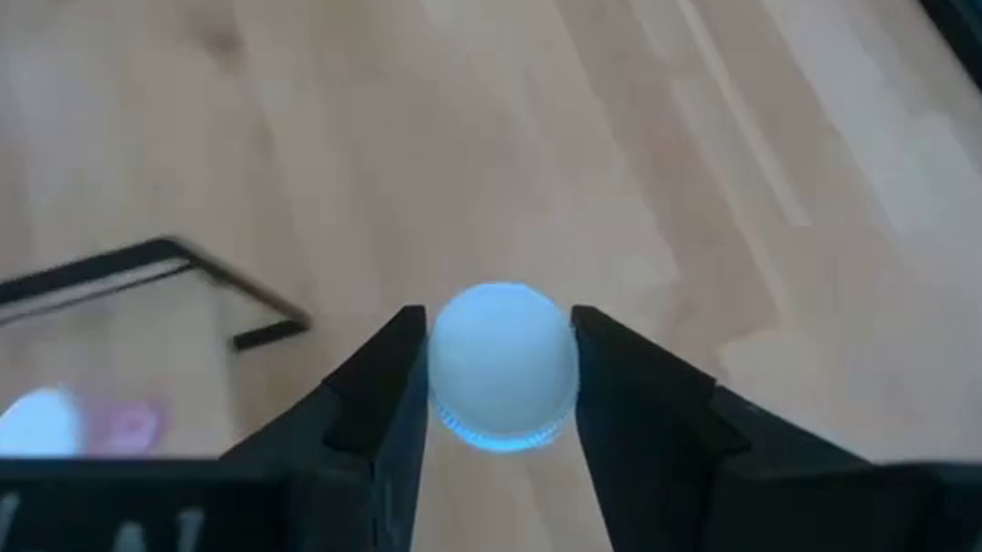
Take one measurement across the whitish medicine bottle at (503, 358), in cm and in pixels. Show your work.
Real span ≈ 2.7 cm
Edges: (503, 283), (503, 452)
Span in pixels = 452 - 283 = 169 px
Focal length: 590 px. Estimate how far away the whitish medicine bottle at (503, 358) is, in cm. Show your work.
Depth = focal length * real span / span in pixels = 590 * 2.7 / 169 = 9.4 cm
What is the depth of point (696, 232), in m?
0.395
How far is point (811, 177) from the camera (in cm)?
39.8
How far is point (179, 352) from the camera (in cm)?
25.3
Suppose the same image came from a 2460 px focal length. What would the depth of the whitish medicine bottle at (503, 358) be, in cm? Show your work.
Depth = focal length * real span / span in pixels = 2460 * 2.7 / 169 = 39.3 cm
